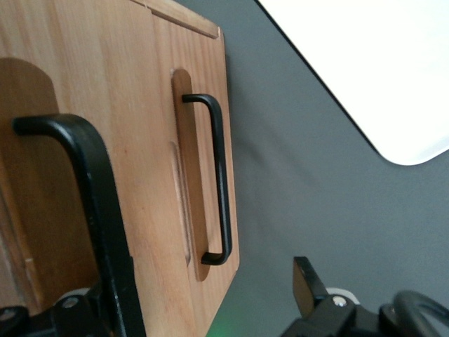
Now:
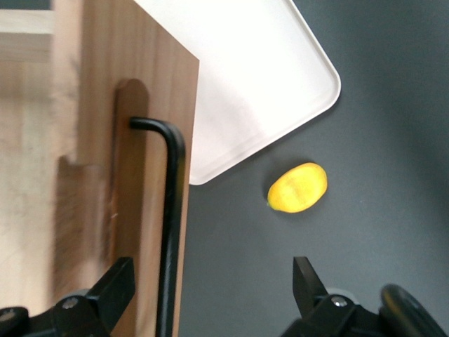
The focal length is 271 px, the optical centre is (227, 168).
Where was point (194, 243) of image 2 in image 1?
[396, 238]
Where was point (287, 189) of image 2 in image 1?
out of view
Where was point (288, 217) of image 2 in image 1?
out of view
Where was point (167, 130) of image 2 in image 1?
moved
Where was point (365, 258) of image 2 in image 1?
out of view
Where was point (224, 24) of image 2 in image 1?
out of view
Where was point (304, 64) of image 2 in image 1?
out of view
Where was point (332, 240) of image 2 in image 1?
out of view
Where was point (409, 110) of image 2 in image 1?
out of view
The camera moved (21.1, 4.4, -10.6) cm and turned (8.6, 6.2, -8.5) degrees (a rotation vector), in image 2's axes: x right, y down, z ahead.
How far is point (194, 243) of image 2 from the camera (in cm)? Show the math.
In image 1: (396, 238)
Lens distortion: small
Corrected for the turn = (396, 238) rotated by (-8.6, -6.2, 8.5) degrees = (351, 300)
Shift in x = 351 − 194 = 157 px
Pixels from centre = 351 − 227 = 124 px
Depth = (focal length × move right − pixels from centre × move ahead) ÷ shift = (271 × 21.1 − 124 × (-10.6)) ÷ 157 = (5718.1 − (-1314.4)) ÷ 157 = 7032.5 ÷ 157 = 44.8 cm
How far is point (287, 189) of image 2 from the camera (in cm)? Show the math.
In image 1: out of view, so can't triangulate
Depth ≈ 35.9 cm
